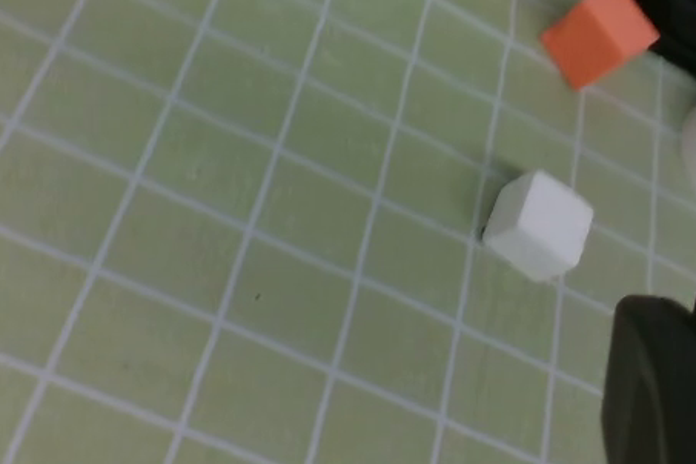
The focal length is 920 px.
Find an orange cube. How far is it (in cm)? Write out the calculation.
Location: (607, 31)
Opposite edges: (557, 63), (639, 8)
Span in pixels = √((639 − 557)² + (63 − 8)²) = 99 px
Actual span ≈ 4.9 cm
Distance from the camera = focal length × actual span / span in pixels = 920 × 4.9 / 99 = 45.5 cm
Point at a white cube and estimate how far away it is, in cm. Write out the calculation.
Location: (538, 225)
Opposite edges: (499, 195), (580, 256)
Span in pixels = √((580 − 499)² + (256 − 195)²) = 101 px
Actual span ≈ 4.6 cm
Distance from the camera = focal length × actual span / span in pixels = 920 × 4.6 / 101 = 41.9 cm
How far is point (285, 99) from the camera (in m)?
0.411
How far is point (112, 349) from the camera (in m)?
0.326
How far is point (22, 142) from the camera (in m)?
0.349
